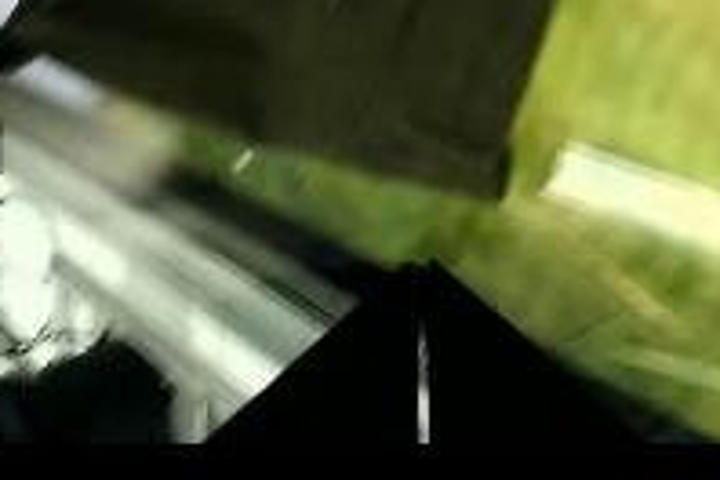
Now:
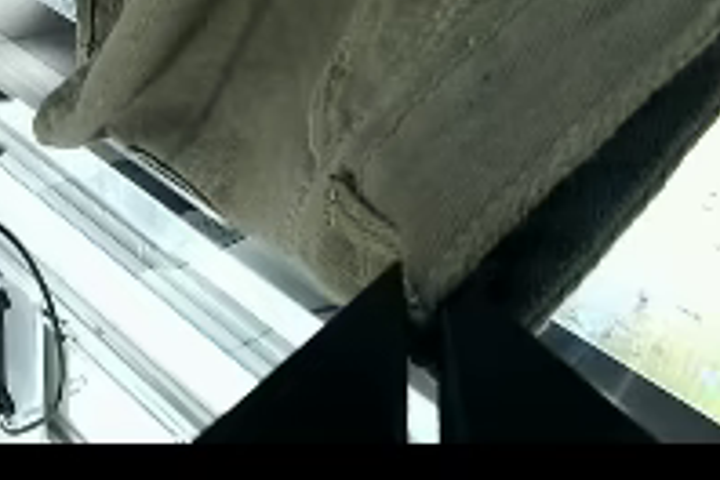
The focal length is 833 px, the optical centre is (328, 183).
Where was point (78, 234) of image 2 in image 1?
[207, 335]
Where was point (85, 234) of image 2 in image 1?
[212, 334]
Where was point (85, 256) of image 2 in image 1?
[212, 352]
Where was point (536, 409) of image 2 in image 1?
on the gripper
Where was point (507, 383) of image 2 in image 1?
on the gripper
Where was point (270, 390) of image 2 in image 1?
on the gripper
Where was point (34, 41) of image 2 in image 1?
[173, 189]
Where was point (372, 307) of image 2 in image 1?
on the gripper
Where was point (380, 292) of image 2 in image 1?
on the gripper
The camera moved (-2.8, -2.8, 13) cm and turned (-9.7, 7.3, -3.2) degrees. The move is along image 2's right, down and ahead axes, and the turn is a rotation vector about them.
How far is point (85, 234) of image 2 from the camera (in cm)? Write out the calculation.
Same point in image 1: (212, 334)
Lens distortion: small
Corrected for the turn = (212, 334) rotated by (9.7, -7.3, 3.2) degrees = (99, 184)
Parallax in y = 184 − 234 = -50 px
Pixels from centre = 184 − 183 = 1 px
Depth = (focal length × move down − pixels from centre × move ahead) / parallax = (833 × (-2.8) − 1 × 13) / (-50) = (-2332.4 − 13) / (-50) = -2345.4 / (-50) = 46.9 cm
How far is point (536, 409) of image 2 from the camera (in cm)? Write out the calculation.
Same point in image 1: it moves with the camera, so can't triangulate
Depth by eye ≈ 10.6 cm
